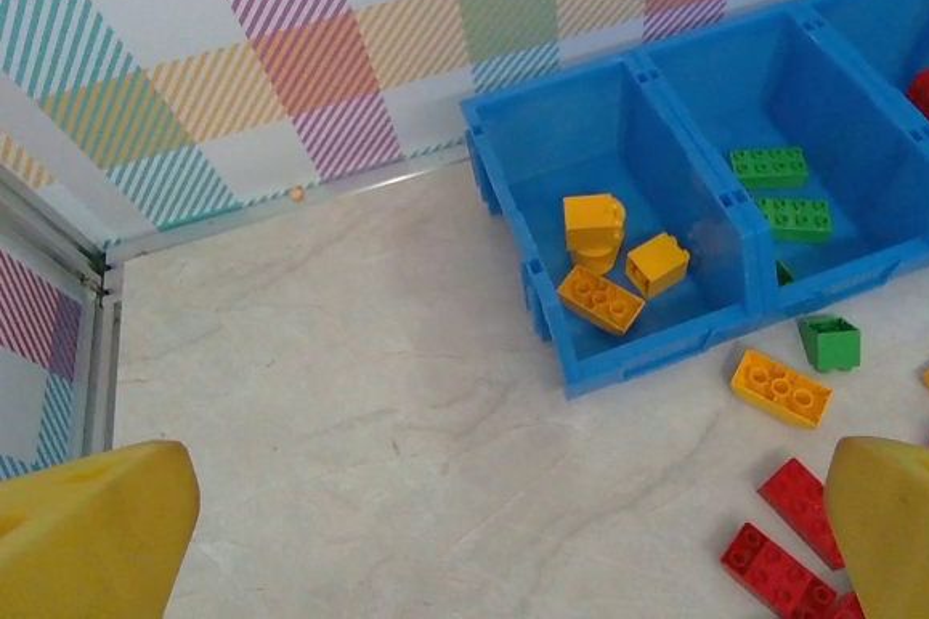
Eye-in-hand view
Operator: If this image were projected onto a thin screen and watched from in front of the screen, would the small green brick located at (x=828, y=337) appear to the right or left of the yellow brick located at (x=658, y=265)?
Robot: right
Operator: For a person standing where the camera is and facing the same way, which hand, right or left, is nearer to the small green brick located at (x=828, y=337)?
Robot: right
